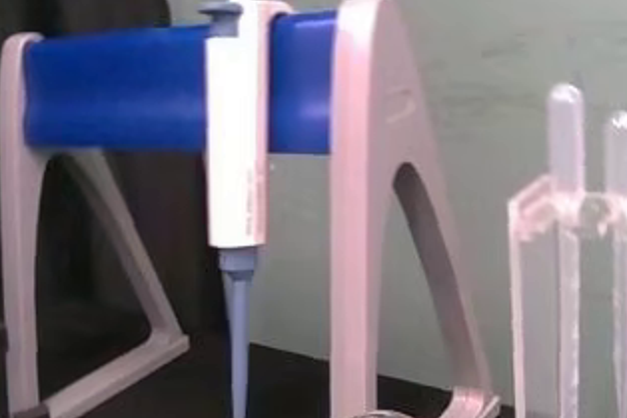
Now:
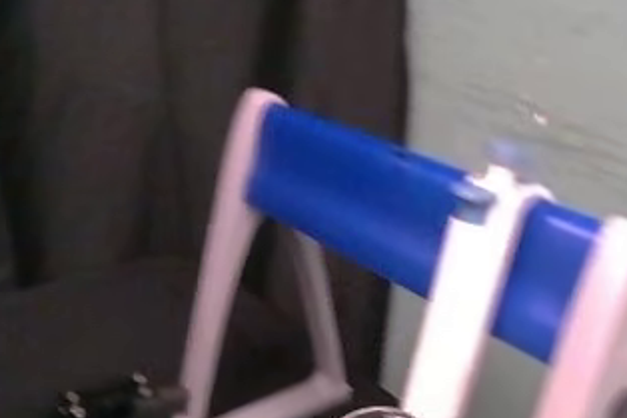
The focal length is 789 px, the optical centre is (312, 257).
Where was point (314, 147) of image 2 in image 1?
[78, 60]
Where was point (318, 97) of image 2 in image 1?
hidden
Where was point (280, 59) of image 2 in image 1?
hidden
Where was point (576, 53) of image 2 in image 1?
[327, 1]
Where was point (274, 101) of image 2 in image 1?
[33, 39]
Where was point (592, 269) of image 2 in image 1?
[337, 41]
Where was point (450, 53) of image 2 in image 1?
hidden
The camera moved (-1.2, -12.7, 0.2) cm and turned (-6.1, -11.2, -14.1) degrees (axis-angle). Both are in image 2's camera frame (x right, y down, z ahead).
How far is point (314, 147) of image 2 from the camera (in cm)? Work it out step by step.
In image 1: (78, 60)
Lens distortion: small
Corrected for the turn = (78, 60) rotated by (6.1, 11.2, 14.1) degrees = (297, -57)
Shift in y = -57 - 147 = -204 px
Pixels from centre = -57 - 257 = -314 px
Depth = (focal length * move down - pixels from centre * move ahead) / shift = (789 * (-12.7) - (-314) * 0.2) / (-204) = (-10020.3 - (-62.8)) / (-204) = -9957.5 / (-204) = 48.8 cm
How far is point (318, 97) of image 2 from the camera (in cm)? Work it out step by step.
In image 1: hidden, so can't triangulate
Estimated depth: about 94.0 cm
